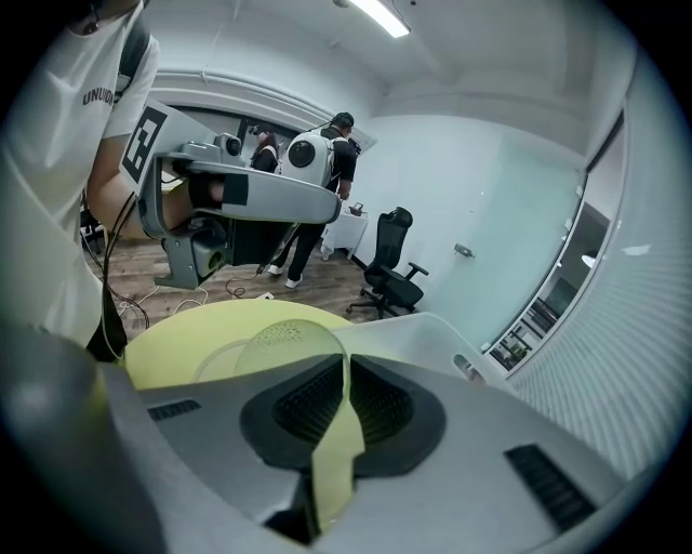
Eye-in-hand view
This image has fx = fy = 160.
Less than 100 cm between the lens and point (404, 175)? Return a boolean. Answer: False
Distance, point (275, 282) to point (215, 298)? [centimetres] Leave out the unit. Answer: 64.1
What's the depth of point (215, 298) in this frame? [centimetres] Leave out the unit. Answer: 123.4
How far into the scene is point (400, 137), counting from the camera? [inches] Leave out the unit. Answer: 74.5
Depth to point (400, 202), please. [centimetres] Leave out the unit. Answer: 205.9
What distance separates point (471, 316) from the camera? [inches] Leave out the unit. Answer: 57.5
